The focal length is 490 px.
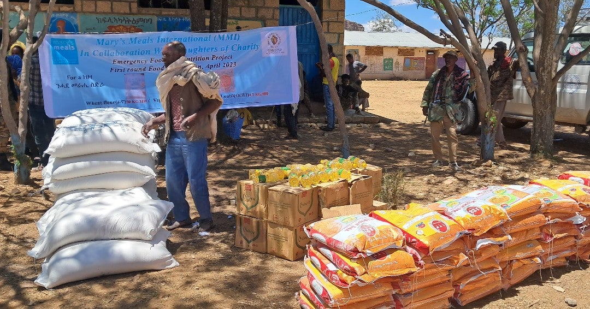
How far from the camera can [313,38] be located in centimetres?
1197

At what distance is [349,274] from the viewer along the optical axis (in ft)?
9.55

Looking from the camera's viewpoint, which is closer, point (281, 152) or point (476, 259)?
point (476, 259)

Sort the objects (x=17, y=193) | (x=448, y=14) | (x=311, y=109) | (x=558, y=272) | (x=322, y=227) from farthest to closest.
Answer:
(x=311, y=109)
(x=448, y=14)
(x=17, y=193)
(x=558, y=272)
(x=322, y=227)

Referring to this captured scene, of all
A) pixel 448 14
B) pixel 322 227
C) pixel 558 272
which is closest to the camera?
pixel 322 227

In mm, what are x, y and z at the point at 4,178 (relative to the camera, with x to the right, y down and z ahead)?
(-3771, 315, 6328)

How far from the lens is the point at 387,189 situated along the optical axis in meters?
5.29

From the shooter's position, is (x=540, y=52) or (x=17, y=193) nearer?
(x=17, y=193)

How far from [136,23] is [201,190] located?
7.13 meters

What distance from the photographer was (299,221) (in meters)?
3.92

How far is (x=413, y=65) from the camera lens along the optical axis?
1296 inches

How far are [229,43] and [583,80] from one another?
5972 mm

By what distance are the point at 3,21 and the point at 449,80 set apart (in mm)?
5511

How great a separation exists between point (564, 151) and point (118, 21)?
914 centimetres

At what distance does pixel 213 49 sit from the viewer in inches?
295

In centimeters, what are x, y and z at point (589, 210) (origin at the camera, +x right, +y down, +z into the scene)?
(243, 46, 403)

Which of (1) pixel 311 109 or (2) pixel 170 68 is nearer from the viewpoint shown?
(2) pixel 170 68

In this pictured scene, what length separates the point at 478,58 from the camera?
728 cm

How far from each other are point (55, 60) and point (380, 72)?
27058 millimetres

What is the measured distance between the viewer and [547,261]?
3916 millimetres

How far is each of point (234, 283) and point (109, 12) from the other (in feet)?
27.5

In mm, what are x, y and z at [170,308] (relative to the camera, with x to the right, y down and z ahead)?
(-825, 1025, 3242)

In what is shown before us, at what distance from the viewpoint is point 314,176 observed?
4.10 metres
